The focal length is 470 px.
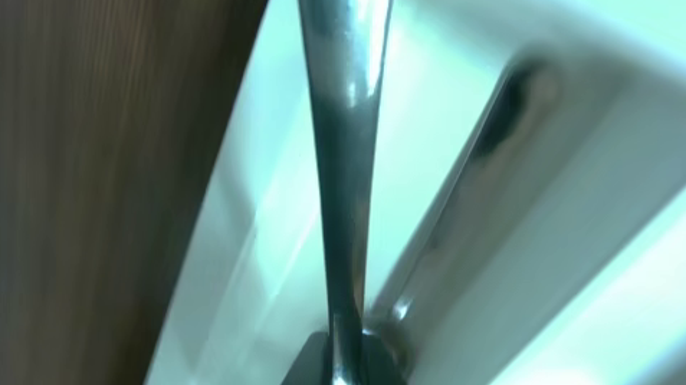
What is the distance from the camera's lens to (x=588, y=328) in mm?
191

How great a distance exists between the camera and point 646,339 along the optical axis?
185 mm

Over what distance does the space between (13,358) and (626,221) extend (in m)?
0.400

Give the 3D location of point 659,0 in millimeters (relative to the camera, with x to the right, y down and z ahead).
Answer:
(68, -41, 99)

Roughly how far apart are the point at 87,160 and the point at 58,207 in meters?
0.044

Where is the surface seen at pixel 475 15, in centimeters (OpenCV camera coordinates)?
(4.3, -5.7, 14.9)

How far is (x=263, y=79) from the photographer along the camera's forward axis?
0.436 ft

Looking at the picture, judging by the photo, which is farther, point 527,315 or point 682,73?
point 527,315

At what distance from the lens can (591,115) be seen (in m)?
0.155

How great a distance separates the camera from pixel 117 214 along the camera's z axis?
0.795 feet

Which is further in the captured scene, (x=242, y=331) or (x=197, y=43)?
(x=242, y=331)

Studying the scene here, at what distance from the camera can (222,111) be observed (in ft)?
0.647

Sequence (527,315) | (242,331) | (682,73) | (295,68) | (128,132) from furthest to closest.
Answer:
(242,331) > (128,132) > (527,315) > (295,68) > (682,73)

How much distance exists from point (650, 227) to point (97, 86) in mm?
220

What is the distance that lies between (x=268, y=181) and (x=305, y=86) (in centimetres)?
3.4

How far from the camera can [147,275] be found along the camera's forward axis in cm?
25.7

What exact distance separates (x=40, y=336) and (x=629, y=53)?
14.47 inches

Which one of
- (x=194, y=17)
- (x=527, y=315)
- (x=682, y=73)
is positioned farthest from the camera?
(x=194, y=17)

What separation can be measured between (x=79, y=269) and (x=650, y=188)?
0.925 ft

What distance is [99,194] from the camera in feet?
0.786

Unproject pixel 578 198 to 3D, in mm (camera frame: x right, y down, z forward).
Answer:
(78, 2, 154)

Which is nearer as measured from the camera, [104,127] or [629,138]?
[629,138]

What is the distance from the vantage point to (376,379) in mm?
71
